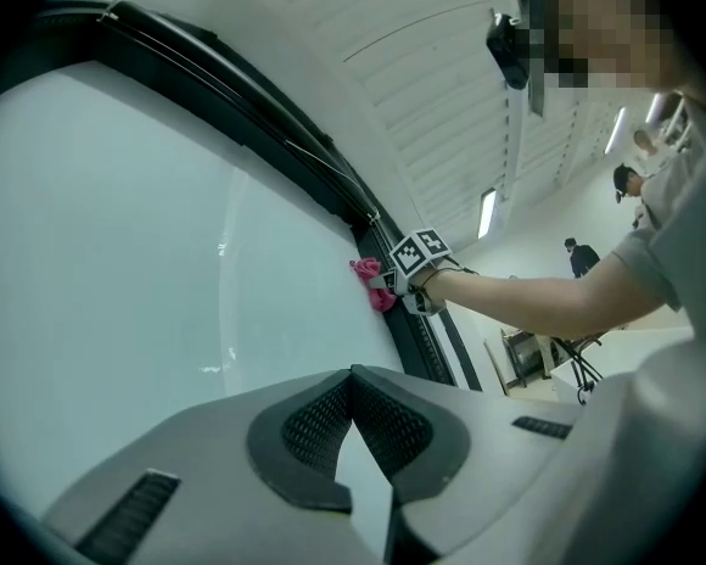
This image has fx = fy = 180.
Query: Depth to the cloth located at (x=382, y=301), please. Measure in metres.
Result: 0.446 meters
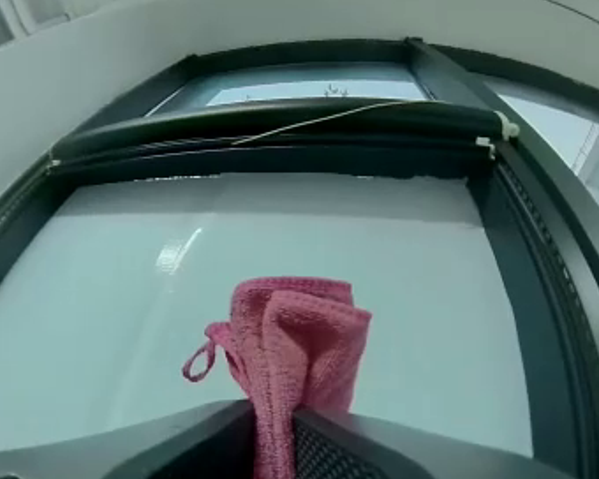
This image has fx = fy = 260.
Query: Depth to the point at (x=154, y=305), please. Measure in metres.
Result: 0.281 meters
